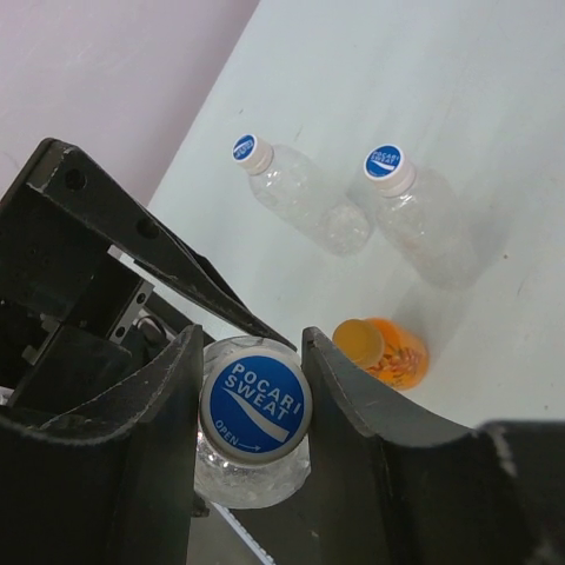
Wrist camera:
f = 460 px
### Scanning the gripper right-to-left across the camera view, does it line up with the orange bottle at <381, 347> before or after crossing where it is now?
before

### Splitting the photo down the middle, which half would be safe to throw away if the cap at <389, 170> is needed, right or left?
left

